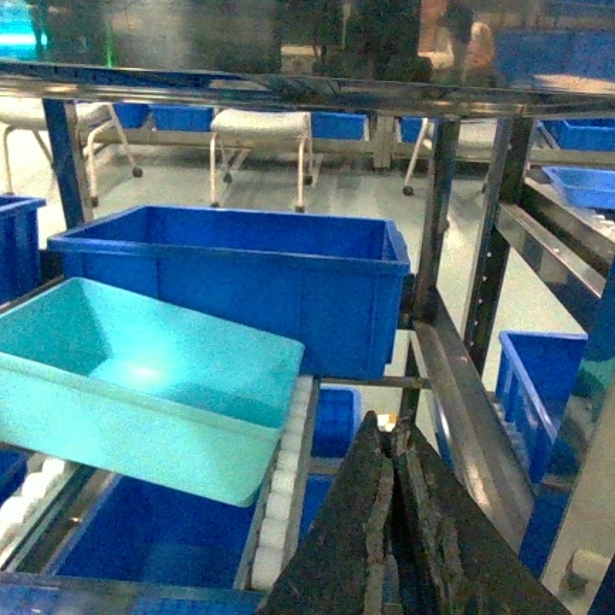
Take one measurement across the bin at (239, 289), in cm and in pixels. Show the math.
Actual size ≈ 41.8 cm
Opposite edges: (92, 279), (399, 301)
Size in pixels = √((399 − 92)² + (301 − 279)²) = 308 px
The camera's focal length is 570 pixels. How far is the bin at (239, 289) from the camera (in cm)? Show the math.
Distance from the camera = focal length × actual size ÷ size in pixels = 570 × 41.8 ÷ 308 = 77.4 cm
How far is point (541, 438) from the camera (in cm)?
103.1
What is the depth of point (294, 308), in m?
0.778
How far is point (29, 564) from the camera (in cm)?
49.4
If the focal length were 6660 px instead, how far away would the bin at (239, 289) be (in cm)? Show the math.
Distance from the camera = focal length × actual size ÷ size in pixels = 6660 × 41.8 ÷ 308 = 903.9 cm
